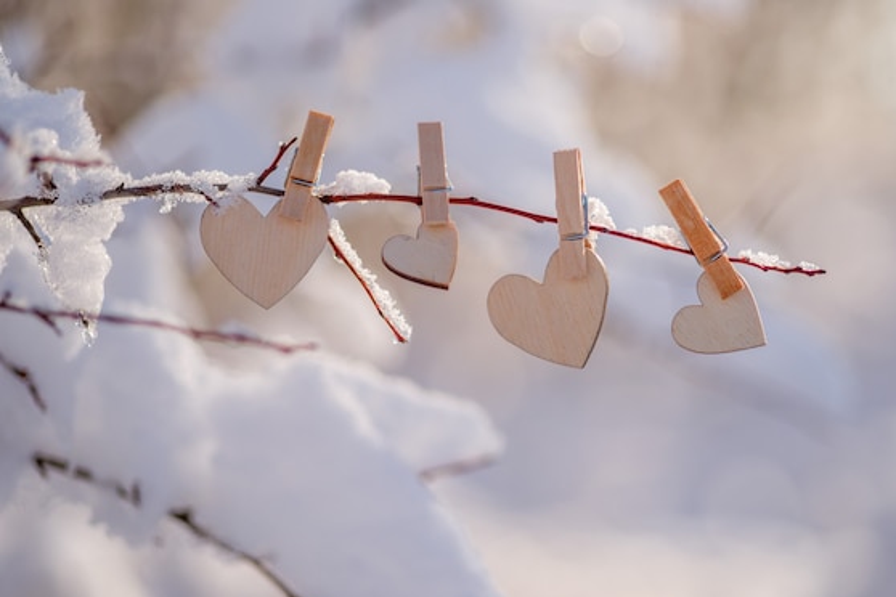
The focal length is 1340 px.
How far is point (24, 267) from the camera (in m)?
0.433
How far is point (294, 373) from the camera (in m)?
0.477
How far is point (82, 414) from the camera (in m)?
0.429
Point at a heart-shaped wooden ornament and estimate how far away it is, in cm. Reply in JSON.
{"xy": [262, 246], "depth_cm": 36.4}
